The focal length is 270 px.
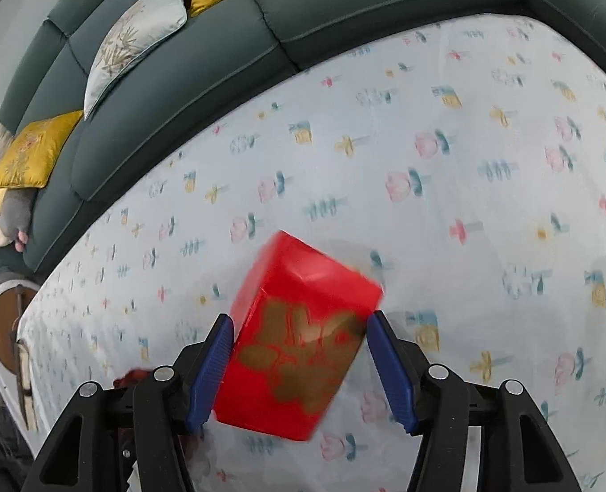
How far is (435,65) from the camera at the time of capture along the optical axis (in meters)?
0.142

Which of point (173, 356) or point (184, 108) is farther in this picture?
point (184, 108)

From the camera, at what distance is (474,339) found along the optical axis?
0.098 metres

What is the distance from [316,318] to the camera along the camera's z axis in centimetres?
11.0

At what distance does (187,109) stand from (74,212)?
52.8 centimetres

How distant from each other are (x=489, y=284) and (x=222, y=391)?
125 mm

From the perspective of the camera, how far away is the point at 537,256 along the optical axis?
0.094 metres

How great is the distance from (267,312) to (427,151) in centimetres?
11.3

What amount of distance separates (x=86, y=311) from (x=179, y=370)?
0.254 meters

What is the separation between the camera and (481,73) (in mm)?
127

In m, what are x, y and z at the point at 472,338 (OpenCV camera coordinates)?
(0.074, 0.040, 0.099)

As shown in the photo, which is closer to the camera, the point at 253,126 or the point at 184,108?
the point at 253,126

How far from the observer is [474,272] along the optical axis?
0.106 metres

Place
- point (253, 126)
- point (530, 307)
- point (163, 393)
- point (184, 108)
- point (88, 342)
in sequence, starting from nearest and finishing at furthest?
point (163, 393)
point (530, 307)
point (253, 126)
point (88, 342)
point (184, 108)

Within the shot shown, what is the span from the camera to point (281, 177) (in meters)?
0.164

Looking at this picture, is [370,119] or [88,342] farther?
[88,342]

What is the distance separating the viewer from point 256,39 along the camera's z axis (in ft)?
1.418

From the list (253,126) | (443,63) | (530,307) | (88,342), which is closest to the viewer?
(530,307)

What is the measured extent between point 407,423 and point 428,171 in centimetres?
11.5

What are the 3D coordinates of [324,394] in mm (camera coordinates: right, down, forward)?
(10, 68, 112)

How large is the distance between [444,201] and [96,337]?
1.027 ft

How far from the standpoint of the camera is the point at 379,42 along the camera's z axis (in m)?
0.166

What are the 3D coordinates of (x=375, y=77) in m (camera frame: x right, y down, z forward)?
(0.049, -0.115, 0.158)
